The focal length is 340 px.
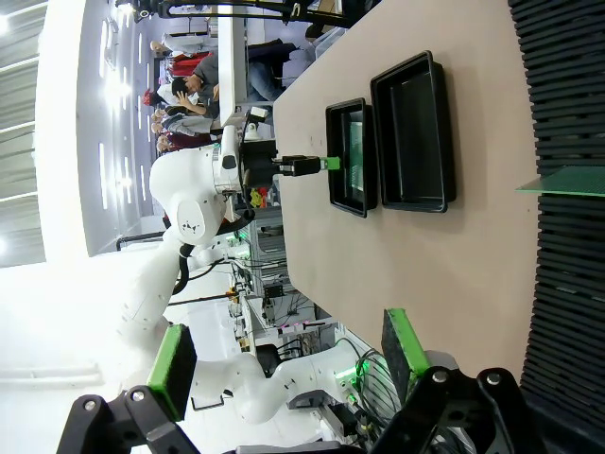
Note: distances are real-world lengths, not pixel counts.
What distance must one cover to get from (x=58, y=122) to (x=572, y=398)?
4.38 m

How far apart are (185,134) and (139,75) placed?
226.3 centimetres

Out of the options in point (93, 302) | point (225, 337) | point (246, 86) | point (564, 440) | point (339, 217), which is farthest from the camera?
point (93, 302)

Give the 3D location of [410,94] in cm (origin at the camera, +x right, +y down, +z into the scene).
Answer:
(14.6, -19.0, 42.5)

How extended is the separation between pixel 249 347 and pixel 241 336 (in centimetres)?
11.6

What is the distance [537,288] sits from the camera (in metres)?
0.26

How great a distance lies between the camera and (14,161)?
293.8 centimetres

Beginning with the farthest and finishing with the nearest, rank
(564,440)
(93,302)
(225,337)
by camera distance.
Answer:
(93,302) → (225,337) → (564,440)

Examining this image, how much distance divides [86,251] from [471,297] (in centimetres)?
409.1

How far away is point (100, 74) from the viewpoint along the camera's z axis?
12.484 feet

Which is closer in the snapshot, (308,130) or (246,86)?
(308,130)

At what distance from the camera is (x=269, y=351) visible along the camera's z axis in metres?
3.20

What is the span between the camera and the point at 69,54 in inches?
115.40

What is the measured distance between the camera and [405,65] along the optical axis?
38.4 centimetres

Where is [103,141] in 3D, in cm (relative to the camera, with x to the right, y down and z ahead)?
(-283.4, -130.8, 417.7)

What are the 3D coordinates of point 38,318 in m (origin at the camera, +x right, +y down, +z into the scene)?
(-3.281, 1.047, 3.251)

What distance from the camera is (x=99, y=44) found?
3.62m

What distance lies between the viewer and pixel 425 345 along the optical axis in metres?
0.47

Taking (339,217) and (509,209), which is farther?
(339,217)

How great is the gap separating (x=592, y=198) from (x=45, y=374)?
509.2 centimetres

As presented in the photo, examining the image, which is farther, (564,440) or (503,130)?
(503,130)

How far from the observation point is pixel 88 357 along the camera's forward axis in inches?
138.47

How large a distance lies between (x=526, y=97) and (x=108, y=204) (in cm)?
510.4
